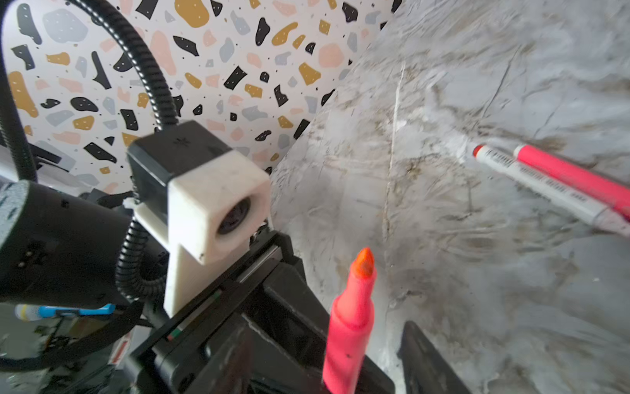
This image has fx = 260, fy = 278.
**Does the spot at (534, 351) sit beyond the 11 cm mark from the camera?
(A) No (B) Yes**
(B) Yes

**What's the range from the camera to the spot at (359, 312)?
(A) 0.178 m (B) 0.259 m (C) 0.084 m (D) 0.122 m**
(C) 0.084 m

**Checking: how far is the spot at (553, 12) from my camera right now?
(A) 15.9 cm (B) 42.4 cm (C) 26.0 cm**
(C) 26.0 cm

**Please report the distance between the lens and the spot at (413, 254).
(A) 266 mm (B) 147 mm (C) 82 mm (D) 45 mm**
(A) 266 mm

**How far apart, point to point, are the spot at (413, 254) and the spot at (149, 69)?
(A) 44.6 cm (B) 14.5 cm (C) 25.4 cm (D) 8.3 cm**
(C) 25.4 cm

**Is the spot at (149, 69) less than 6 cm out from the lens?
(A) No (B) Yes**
(A) No

